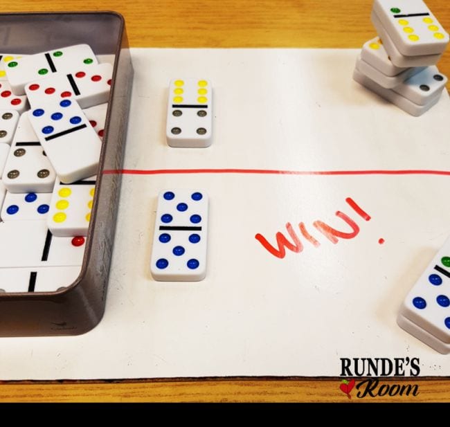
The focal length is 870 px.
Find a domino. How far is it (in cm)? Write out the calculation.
Pixel: (47, 65)
Edges: (7, 77), (93, 52)
Apparent size = √((93 − 7)² + (77 − 52)²) = 90 px
True size ≈ 4.9 cm
Depth = focal length × true size ÷ apparent size = 870 × 4.9 ÷ 90 = 47.4 cm
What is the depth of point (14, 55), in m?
0.490
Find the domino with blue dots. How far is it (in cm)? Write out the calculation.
Pixel: (180, 236)
Edges: (176, 281), (185, 189)
Apparent size = √((185 − 176)² + (281 − 189)²) = 92 px
True size ≈ 4.4 cm
Depth = focal length × true size ÷ apparent size = 870 × 4.4 ÷ 92 = 41.6 cm
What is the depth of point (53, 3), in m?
0.541
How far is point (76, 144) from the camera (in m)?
0.432
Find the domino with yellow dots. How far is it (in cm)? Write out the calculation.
Pixel: (190, 113)
Edges: (188, 147), (191, 78)
Apparent size = √((191 − 188)² + (147 − 78)²) = 69 px
True size ≈ 3.7 cm
Depth = focal length × true size ÷ apparent size = 870 × 3.7 ÷ 69 = 46.7 cm
